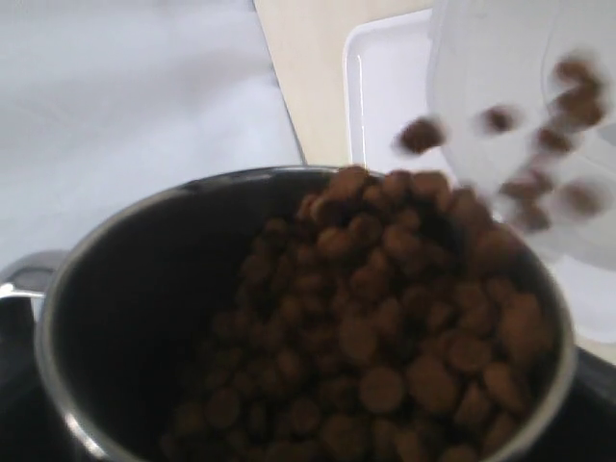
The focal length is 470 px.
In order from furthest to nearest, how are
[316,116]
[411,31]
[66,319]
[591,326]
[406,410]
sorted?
1. [316,116]
2. [411,31]
3. [591,326]
4. [66,319]
5. [406,410]

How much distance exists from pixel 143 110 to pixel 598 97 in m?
0.445

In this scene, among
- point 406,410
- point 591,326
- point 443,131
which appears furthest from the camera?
point 591,326

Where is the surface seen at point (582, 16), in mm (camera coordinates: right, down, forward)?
(76, -53, 131)

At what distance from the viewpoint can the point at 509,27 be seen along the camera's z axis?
125 millimetres

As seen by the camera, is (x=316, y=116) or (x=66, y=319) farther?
(x=316, y=116)

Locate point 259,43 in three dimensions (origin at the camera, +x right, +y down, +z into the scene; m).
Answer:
(-0.054, -0.196, 0.565)

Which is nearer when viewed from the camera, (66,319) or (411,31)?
(66,319)

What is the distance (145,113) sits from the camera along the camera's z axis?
0.496 m

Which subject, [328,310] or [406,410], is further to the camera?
[328,310]

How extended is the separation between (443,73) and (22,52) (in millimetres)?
475

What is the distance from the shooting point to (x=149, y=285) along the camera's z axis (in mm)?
112

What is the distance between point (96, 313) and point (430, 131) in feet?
0.289

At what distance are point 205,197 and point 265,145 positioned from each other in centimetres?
42.6

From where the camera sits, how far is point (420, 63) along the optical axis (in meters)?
0.350

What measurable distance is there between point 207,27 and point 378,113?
25.5 cm

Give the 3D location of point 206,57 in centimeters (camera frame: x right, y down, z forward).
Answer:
(-11.1, -17.1, 53.5)

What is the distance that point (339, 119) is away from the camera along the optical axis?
1.531ft

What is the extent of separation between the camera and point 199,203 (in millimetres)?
118

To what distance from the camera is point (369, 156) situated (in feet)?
1.420

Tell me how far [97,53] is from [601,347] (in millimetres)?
501

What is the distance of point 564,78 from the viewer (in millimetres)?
137

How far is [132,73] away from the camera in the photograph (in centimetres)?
49.9
